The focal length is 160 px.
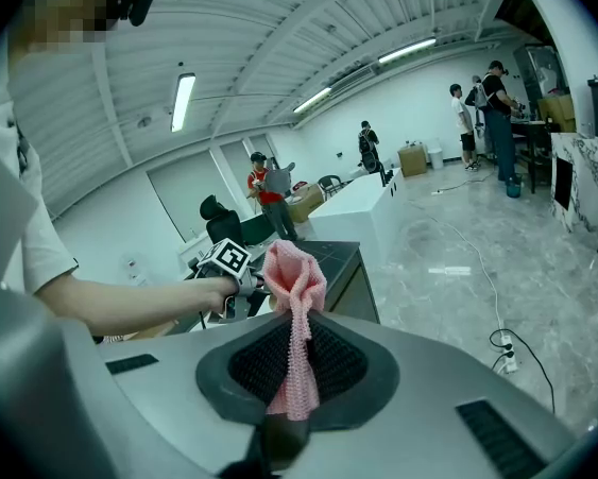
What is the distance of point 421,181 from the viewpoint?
2.62 m

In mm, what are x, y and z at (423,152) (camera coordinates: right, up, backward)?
(2809, 1942, -2762)

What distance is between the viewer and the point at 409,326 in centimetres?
83.4

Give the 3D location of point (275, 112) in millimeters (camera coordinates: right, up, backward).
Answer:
(-639, 3382, -3525)

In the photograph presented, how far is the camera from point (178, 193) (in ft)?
9.33

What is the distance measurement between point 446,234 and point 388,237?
641 mm

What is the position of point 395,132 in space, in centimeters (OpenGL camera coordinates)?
(251.3, 276.9, -326.5)

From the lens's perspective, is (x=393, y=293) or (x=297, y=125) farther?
(x=297, y=125)

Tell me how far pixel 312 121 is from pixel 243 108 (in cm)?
260.2

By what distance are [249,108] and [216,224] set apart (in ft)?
10.71

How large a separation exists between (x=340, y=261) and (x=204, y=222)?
3.56 meters

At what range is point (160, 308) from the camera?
0.21 m

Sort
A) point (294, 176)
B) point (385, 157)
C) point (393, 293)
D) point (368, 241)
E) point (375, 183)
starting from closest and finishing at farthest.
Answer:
point (393, 293) < point (368, 241) < point (375, 183) < point (385, 157) < point (294, 176)

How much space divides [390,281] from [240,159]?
420.9cm

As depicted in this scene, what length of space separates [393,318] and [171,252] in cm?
366.5

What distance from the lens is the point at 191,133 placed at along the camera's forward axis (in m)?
2.66

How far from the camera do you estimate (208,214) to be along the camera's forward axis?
130.3 centimetres

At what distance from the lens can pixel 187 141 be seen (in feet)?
8.67

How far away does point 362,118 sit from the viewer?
11.696 feet

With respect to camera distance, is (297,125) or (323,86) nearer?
(323,86)

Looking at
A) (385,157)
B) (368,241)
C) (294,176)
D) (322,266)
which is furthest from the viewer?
(294,176)

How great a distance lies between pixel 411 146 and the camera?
10.136ft
